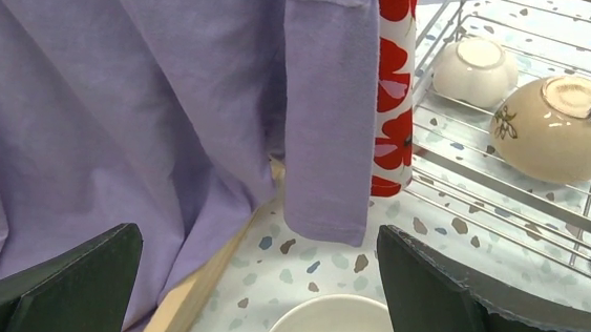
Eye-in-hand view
Sorting detections by x ascending, would the white bowl at (473, 69) come before or after an object sitting exactly at the image centre?
after
If the beige bowl at (552, 128) were dragged vertically to the bottom of the photo, would the bottom-right quarter contain it?
yes
If the picture stays fixed, which way must the frame move to put the white bowl at (473, 69) in the centre, right or left?
right
